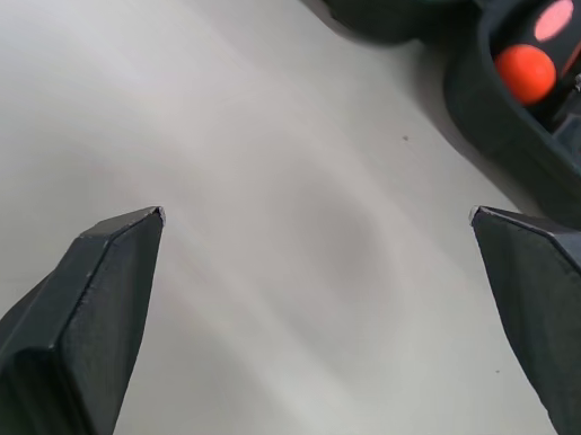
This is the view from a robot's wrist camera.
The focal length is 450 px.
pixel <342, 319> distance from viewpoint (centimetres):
12.9
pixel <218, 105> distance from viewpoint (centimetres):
14.1
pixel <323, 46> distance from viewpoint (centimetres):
15.9
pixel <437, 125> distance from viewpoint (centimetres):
16.0
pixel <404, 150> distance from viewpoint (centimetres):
15.3
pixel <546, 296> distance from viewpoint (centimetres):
7.6
